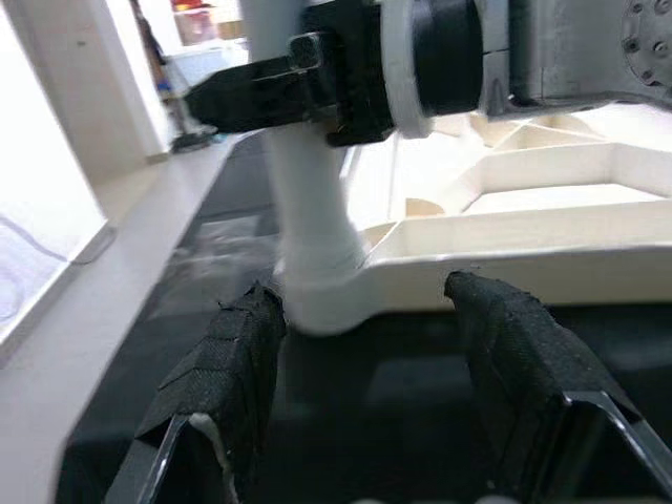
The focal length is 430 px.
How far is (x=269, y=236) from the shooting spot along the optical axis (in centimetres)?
36.7

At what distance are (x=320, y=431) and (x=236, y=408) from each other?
0.140 m

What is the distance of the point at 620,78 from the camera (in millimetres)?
135

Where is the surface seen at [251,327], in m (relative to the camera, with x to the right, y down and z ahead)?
(-0.017, 0.014, 0.081)

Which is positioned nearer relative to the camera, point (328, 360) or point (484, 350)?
point (484, 350)

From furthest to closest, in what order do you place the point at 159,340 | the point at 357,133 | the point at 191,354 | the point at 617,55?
the point at 159,340 > the point at 357,133 > the point at 617,55 > the point at 191,354

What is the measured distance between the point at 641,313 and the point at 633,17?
0.502 feet

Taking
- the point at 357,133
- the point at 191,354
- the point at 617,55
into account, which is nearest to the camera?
the point at 191,354

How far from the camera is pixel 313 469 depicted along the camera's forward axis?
7.67 inches

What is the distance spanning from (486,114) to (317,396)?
0.481 ft

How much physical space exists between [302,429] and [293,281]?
86 millimetres

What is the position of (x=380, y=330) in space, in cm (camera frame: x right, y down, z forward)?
(2.1, 4.2, 23.9)

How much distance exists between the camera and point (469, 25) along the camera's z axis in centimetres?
14.7

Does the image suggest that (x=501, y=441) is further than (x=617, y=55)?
No

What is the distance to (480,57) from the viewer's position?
0.493 ft

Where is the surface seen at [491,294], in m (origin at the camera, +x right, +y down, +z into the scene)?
(0.029, 0.008, 0.085)

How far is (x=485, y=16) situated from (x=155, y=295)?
27.2 centimetres

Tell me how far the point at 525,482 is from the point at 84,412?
234mm

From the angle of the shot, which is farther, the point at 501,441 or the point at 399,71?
the point at 399,71

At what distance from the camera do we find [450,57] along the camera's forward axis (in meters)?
0.152

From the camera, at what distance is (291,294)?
0.255 metres

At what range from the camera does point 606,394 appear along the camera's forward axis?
5.9 cm

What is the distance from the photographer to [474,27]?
5.77 inches
